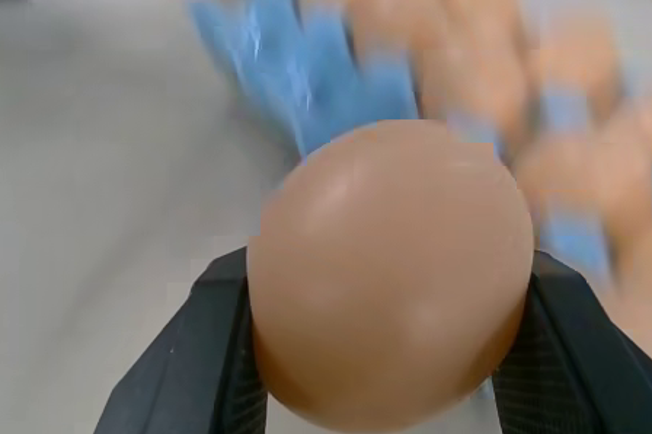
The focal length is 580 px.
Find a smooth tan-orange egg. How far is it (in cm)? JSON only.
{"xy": [390, 252], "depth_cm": 6.9}
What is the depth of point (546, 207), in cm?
18.9
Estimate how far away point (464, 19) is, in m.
0.257
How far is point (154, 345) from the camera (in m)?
0.066
